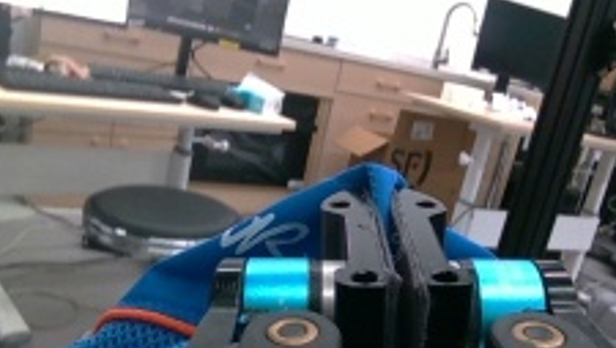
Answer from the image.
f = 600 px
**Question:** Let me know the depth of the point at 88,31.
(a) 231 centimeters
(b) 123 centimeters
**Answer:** (a)

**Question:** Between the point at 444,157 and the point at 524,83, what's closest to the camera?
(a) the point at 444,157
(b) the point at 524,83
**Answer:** (a)

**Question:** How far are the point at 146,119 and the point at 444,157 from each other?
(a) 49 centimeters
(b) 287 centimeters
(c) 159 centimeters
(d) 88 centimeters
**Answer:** (c)

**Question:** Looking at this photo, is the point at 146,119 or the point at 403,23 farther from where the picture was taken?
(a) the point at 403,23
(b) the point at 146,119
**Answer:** (a)

